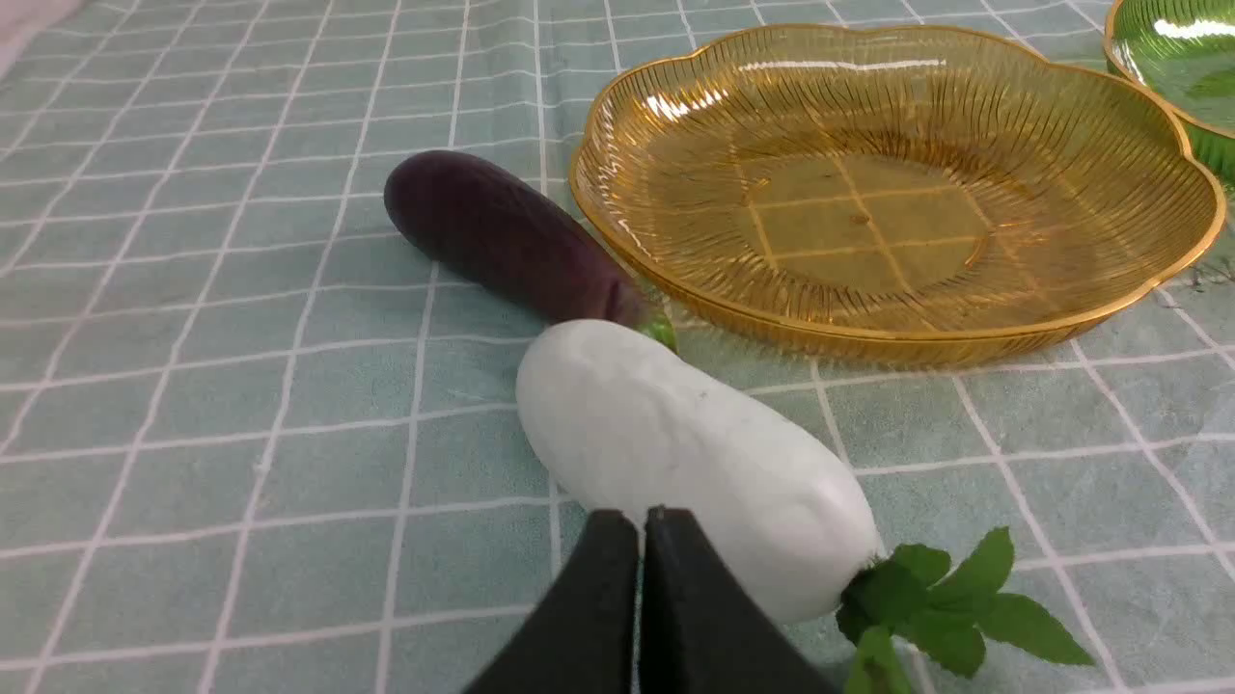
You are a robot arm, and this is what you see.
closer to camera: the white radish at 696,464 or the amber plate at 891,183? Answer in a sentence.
Of the two, the white radish at 696,464 and the amber plate at 891,183, the one nearest the camera is the white radish.

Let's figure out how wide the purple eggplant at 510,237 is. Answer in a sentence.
Side to side, the width of the purple eggplant at 510,237 is about 4 centimeters.

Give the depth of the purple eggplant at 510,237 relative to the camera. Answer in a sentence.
Measured from the camera, the purple eggplant at 510,237 is 32 centimeters away.

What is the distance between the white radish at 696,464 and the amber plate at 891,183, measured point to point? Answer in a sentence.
The distance from the white radish at 696,464 to the amber plate at 891,183 is 24 centimeters.

